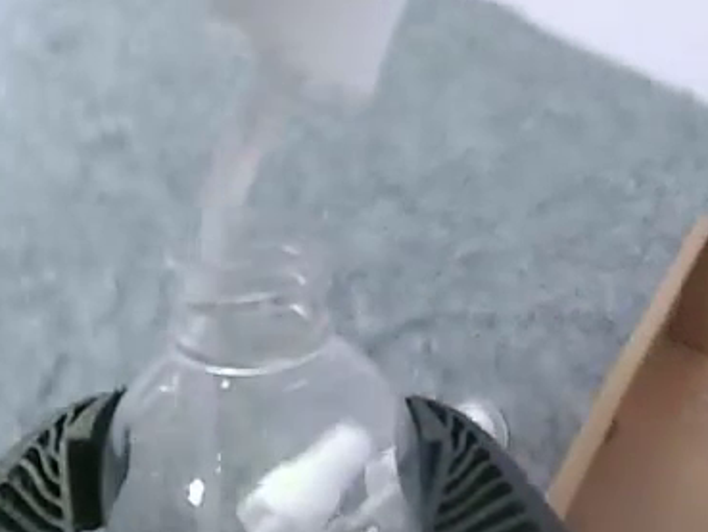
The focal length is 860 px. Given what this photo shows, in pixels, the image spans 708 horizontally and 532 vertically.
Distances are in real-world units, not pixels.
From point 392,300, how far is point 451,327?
0.076 ft

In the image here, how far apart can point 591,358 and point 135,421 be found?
22.1 cm

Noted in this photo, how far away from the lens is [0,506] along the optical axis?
9.6cm

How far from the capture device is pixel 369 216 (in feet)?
1.124

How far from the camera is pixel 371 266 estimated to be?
0.324 meters

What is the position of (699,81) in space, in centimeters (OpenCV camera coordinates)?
(17.4, -9.3, 44.8)

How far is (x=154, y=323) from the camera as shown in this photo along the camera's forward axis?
0.930 feet

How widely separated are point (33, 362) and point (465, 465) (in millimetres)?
195

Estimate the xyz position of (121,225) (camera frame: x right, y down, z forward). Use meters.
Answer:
(-0.086, -0.015, 0.314)

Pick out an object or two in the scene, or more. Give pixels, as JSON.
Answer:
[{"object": "clear bottle", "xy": [242, 365]}]

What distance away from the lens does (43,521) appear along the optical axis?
0.097m

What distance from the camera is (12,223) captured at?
310 millimetres

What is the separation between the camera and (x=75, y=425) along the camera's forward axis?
0.370 ft

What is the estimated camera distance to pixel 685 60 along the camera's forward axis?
1.467 ft

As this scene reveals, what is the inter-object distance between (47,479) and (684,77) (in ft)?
1.382
